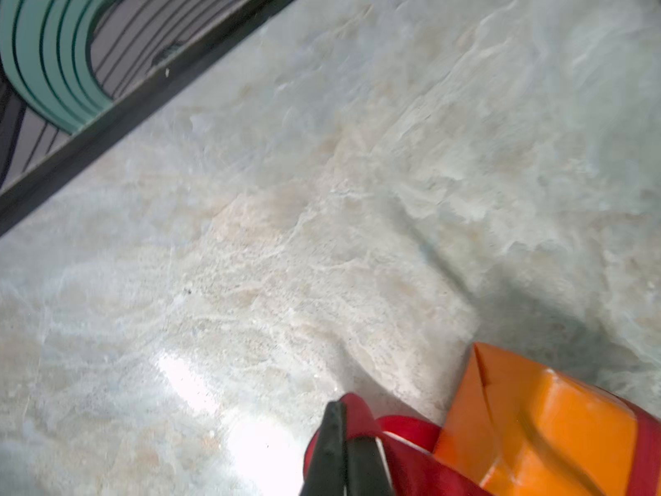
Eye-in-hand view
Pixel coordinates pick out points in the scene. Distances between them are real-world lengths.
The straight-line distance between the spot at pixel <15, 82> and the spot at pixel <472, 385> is 38.2 cm.
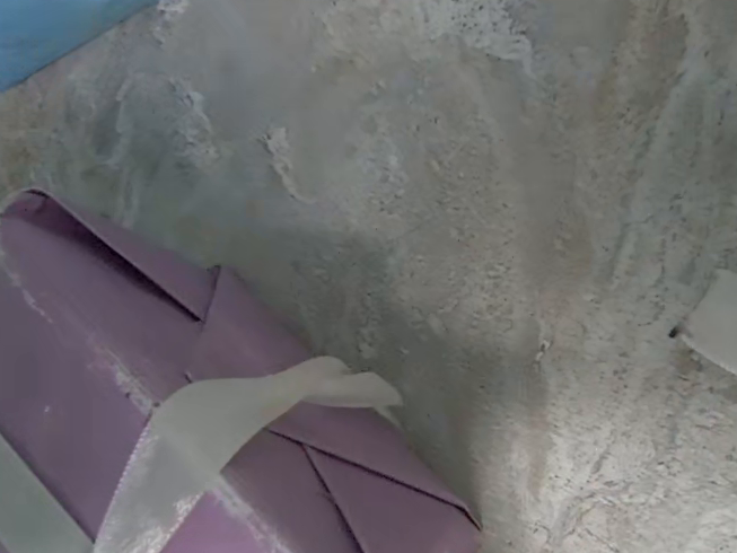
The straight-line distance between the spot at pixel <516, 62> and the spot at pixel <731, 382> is 10.1 cm.
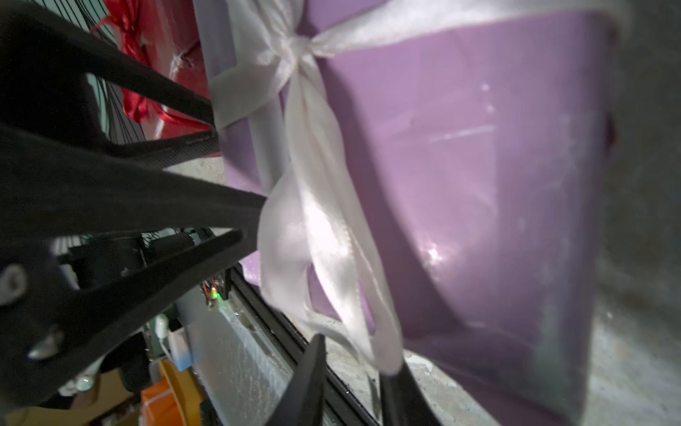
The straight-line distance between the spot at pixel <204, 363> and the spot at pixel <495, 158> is 69.0 cm.
